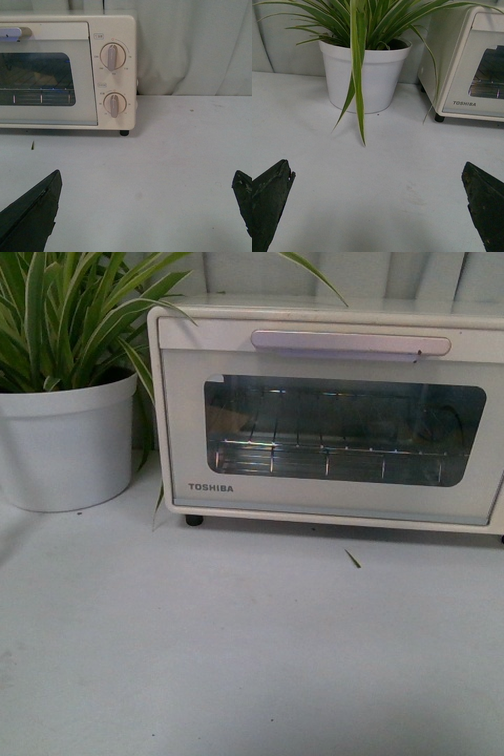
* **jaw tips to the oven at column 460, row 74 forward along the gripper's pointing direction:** 25 cm.
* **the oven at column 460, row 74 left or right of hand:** Right.
